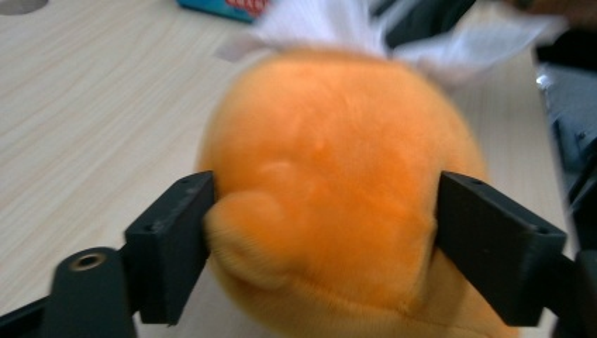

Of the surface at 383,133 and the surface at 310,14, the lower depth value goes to the surface at 383,133.
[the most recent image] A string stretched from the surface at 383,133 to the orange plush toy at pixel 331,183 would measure 2.3 cm.
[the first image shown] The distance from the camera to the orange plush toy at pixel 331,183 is 9.0 cm.
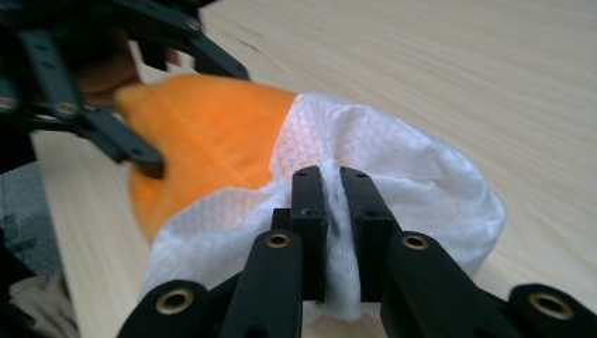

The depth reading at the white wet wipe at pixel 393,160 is 12.3 cm.
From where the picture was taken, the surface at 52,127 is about 13.4 cm away.
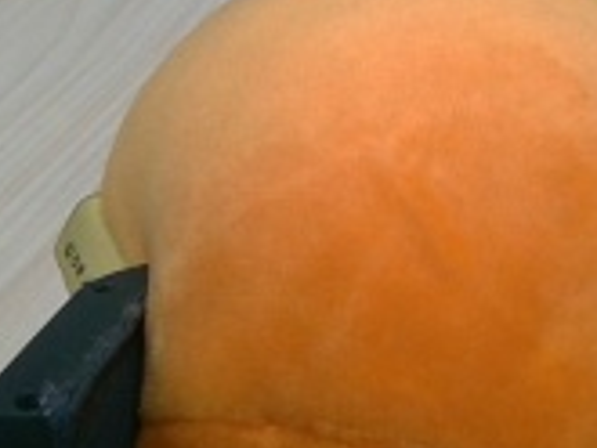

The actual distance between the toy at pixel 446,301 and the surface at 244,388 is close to 2.0 cm.
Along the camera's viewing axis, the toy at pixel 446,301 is 6.8 cm out.
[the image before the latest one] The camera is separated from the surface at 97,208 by 25.2 cm.
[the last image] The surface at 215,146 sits 8.3 cm from the camera.
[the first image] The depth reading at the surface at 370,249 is 8.6 cm.
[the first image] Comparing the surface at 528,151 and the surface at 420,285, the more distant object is the surface at 528,151.
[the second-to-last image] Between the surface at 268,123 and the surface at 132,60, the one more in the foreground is the surface at 268,123.
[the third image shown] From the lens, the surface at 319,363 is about 6.9 cm away.
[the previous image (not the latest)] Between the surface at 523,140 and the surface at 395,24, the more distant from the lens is the surface at 395,24.
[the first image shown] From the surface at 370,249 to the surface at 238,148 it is 5.0 cm.
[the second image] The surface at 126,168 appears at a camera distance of 27.8 cm.
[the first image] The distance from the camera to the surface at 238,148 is 9.6 cm.
